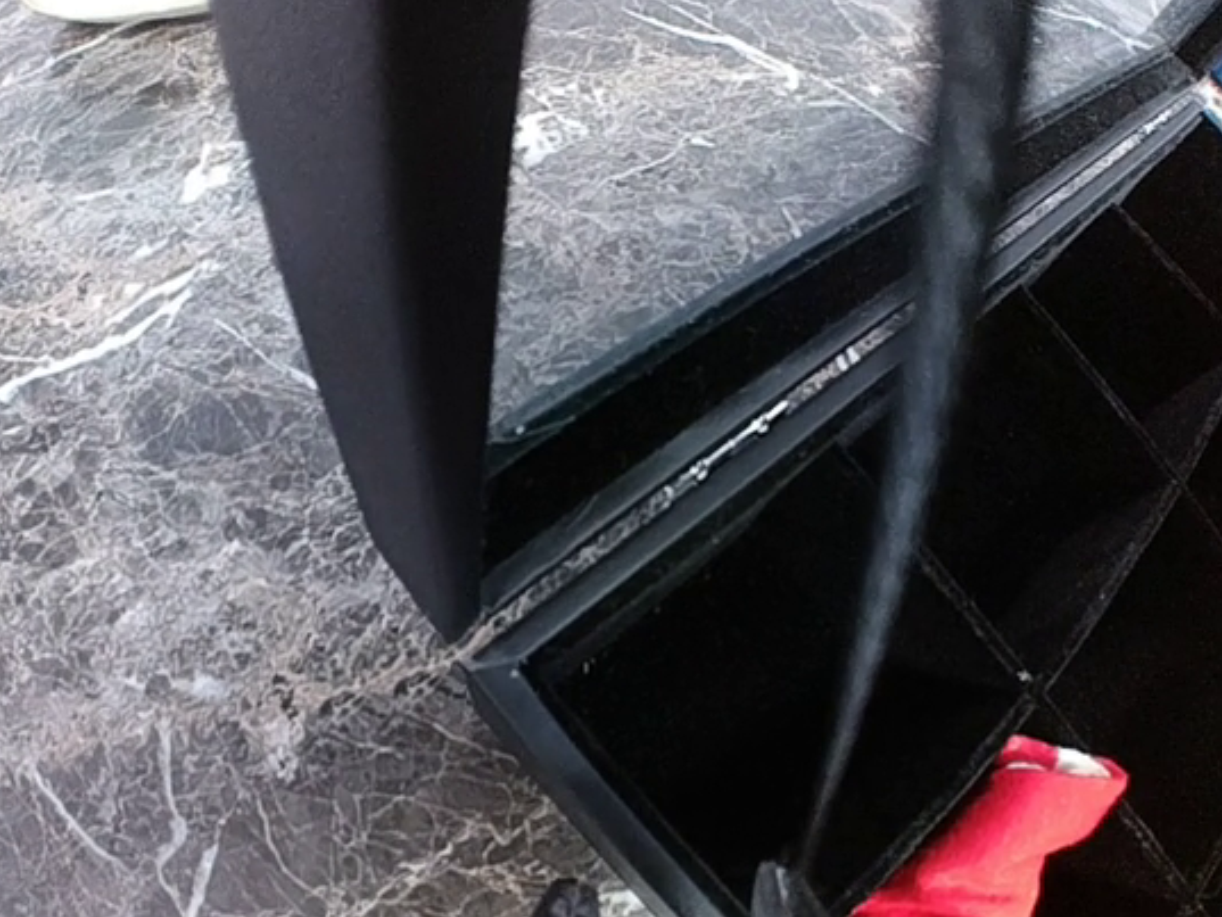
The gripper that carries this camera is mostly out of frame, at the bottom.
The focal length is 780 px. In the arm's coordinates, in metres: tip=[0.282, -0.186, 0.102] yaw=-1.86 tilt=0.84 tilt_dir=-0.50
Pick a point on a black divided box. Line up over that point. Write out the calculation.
Black divided box: pixel (1168, 504)
Where the gripper would land: (647, 890)
Gap right in the image ≈ 0.149 m
Gap up in the image ≈ 0.079 m
Image right, in the arm's axes = (cos(yaw), sin(yaw)) = (cos(-1.86), sin(-1.86)) = (-0.285, -0.958)
Image up, in the arm's axes = (-sin(yaw), cos(yaw)) = (0.958, -0.285)
Move = gap right * image right + gap up * image up = 0.149 * (-0.285, -0.958) + 0.079 * (0.958, -0.285) = (0.033, -0.165) m
Target = tip + move = (0.282, -0.186) + (0.033, -0.165) = (0.315, -0.351) m
Length of the move = sqrt(0.033^2 + (-0.165)^2) = 0.168 m
Lined up already (within 0.02 m)? 0.168 >= 0.02, so no
